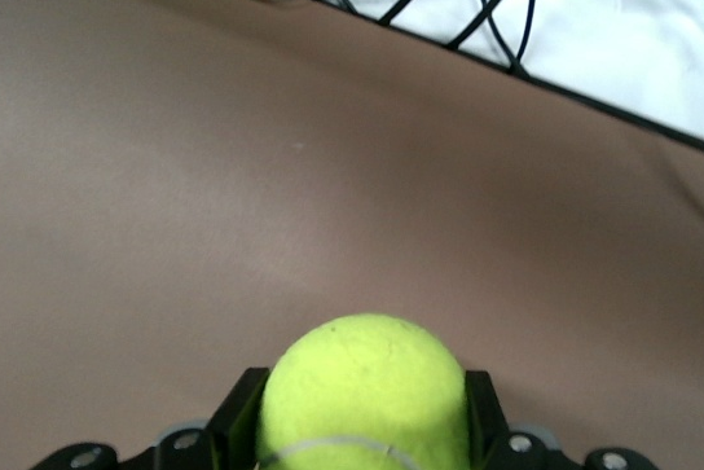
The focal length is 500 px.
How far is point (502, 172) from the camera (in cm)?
26.3
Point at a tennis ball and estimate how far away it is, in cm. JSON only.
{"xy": [364, 439], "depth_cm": 12.1}
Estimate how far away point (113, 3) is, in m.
0.295
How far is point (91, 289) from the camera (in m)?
0.255
